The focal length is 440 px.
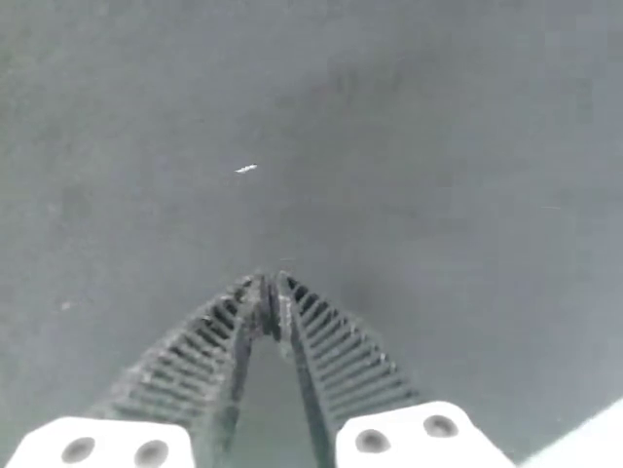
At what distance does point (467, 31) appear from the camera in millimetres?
182

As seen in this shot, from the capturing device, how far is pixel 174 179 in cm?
16.0

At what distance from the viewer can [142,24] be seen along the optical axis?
0.152 meters

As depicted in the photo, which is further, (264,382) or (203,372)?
(264,382)

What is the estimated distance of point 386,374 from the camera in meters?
0.090

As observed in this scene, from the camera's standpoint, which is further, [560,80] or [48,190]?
[560,80]

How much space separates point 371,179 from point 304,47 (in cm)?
5.7

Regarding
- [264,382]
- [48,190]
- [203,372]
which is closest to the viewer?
[203,372]

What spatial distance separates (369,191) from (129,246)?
93mm

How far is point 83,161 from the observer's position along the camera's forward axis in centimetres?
15.2

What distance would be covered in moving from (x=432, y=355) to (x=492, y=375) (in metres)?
0.033

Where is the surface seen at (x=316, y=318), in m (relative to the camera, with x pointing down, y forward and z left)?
(0.022, 0.107, -0.003)

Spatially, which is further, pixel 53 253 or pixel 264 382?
pixel 264 382

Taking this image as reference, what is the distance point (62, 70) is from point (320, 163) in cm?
9.4

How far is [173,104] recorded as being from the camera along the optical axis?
157mm

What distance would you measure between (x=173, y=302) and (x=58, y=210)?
0.165ft

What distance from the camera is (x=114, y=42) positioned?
5.92 inches

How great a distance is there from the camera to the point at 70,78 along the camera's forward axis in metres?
0.148

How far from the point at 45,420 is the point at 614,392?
256 millimetres

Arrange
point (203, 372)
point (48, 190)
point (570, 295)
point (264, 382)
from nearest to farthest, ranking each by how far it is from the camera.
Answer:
point (203, 372) → point (48, 190) → point (264, 382) → point (570, 295)

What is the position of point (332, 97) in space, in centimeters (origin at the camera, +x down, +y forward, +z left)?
(-5.0, 17.1, -1.0)

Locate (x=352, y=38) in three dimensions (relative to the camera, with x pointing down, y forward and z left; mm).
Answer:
(-73, 170, -18)

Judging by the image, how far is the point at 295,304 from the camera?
11.2 cm
